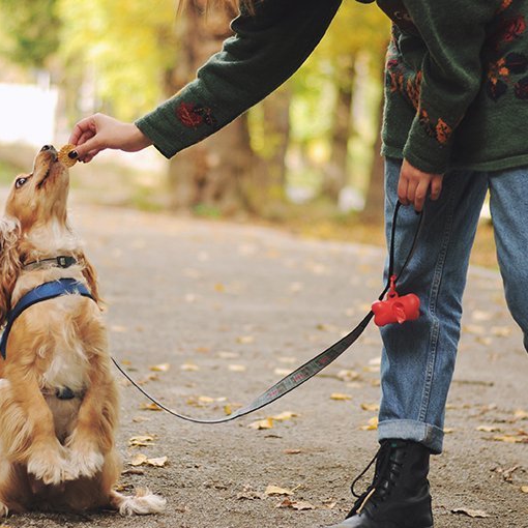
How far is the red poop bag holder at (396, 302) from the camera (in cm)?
353.5
